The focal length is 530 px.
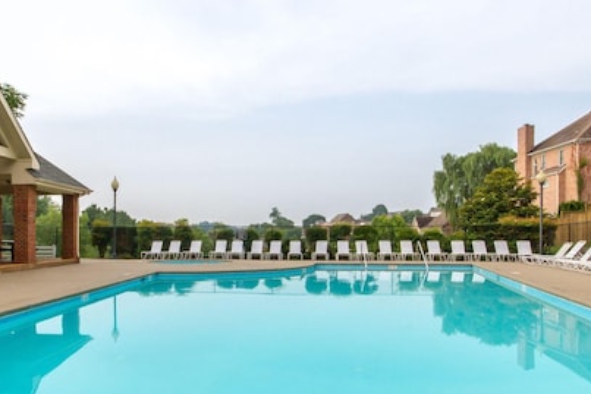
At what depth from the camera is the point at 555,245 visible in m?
22.7

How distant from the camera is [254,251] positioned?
68.8ft

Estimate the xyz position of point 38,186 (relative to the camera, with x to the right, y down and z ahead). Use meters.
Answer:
(-7.29, -0.30, 14.23)

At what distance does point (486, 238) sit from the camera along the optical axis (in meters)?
22.2

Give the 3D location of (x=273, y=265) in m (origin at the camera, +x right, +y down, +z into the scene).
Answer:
(-0.74, 2.24, 16.90)

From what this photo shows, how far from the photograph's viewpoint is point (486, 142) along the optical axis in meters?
44.1

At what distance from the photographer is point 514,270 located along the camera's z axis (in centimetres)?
1635

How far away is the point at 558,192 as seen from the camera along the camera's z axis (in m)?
34.5

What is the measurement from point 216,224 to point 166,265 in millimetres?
4768

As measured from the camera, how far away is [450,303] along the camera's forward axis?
11.1 metres

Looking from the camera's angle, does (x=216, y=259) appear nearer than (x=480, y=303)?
No

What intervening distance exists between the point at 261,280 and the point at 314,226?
739 centimetres

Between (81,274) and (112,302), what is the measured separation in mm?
3507

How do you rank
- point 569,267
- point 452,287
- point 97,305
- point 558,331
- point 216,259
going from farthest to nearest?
point 216,259
point 569,267
point 452,287
point 97,305
point 558,331

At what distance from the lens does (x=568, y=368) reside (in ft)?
19.7

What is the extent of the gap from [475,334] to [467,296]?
4619mm

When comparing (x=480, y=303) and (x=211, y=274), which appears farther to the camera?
(x=211, y=274)

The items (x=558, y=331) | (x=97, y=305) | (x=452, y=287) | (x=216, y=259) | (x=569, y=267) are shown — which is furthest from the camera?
(x=216, y=259)

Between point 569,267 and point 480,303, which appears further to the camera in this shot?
point 569,267

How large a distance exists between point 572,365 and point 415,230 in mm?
16183

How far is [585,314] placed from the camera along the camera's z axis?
29.7 feet

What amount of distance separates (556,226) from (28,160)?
20171mm

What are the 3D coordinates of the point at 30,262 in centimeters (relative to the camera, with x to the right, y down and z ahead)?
(-725, 180, 1355)
